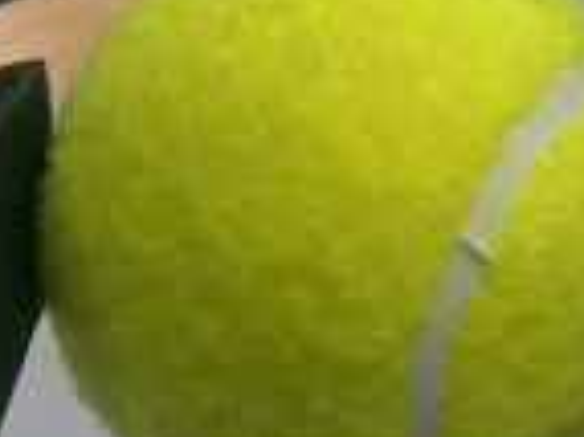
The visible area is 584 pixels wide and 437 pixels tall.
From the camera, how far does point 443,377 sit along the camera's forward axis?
0.08 m

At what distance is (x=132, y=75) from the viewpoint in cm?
8.8

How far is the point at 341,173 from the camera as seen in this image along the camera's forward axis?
7.8cm

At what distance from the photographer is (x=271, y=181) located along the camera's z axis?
0.258 feet

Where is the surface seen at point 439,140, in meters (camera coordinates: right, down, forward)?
(0.013, -0.007, 0.078)

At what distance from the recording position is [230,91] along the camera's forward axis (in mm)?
81

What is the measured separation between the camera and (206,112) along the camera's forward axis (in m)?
0.08

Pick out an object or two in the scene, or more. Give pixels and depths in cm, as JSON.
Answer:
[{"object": "ball", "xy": [357, 226], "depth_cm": 7.7}]

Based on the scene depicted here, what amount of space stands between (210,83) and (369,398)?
3.2 centimetres

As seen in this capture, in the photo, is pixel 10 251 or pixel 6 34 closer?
pixel 10 251

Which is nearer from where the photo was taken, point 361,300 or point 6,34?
point 361,300

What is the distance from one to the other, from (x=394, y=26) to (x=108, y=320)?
0.132 ft

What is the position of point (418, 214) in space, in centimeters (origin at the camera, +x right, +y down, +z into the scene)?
(1.1, 0.0, 7.7)

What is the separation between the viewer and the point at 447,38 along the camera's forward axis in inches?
3.21

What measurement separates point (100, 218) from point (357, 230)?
0.03 m

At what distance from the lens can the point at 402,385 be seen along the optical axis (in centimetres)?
8.0
